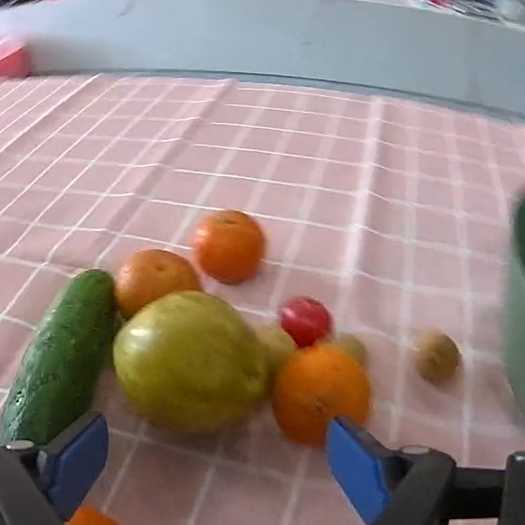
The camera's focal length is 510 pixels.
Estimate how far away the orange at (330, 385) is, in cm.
21.6
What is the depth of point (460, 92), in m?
1.407
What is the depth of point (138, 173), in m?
0.396
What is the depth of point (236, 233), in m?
0.282
